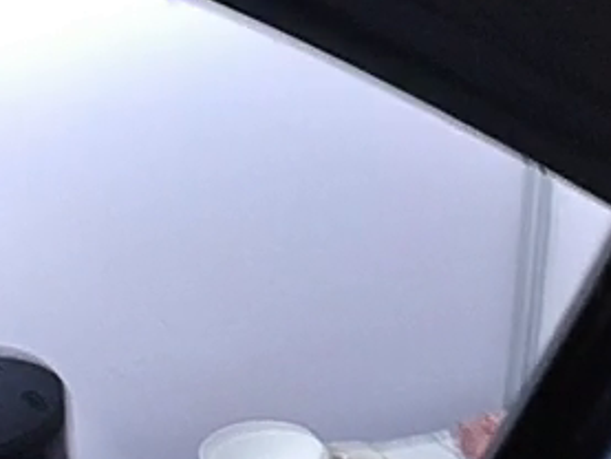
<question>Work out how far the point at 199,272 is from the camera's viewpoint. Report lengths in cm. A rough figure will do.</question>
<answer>80</answer>
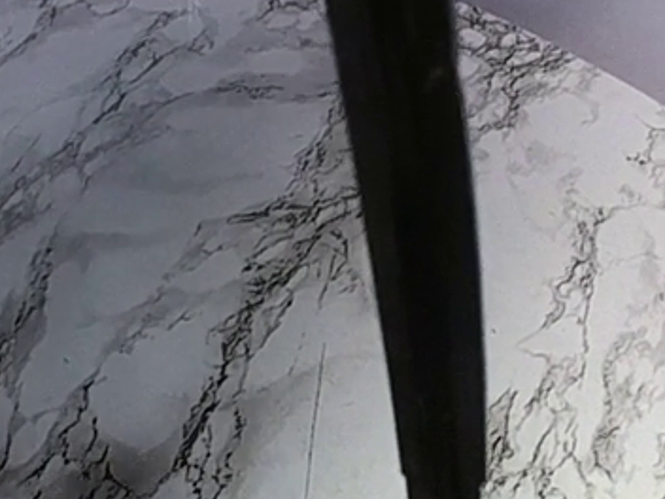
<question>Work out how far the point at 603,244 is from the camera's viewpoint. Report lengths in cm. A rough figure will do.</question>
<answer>34</answer>
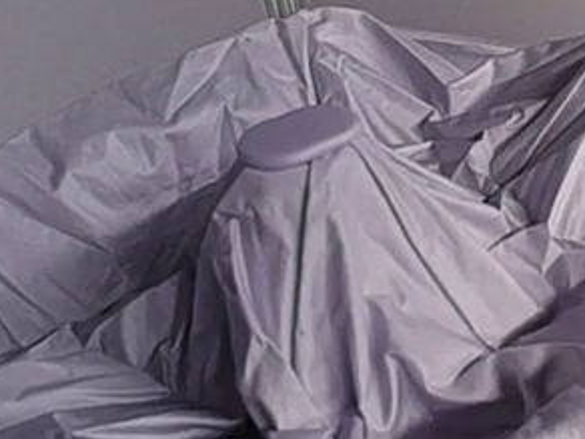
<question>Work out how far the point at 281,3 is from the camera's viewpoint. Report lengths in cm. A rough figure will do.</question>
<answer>79</answer>
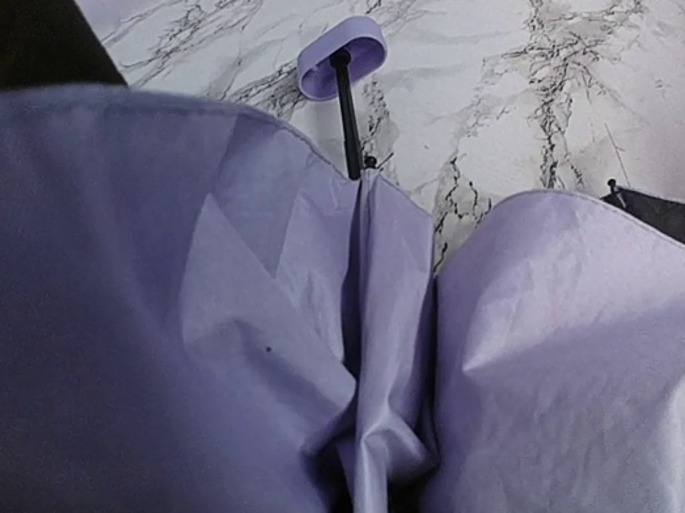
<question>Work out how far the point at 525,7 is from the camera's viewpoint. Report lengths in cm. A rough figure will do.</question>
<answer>29</answer>
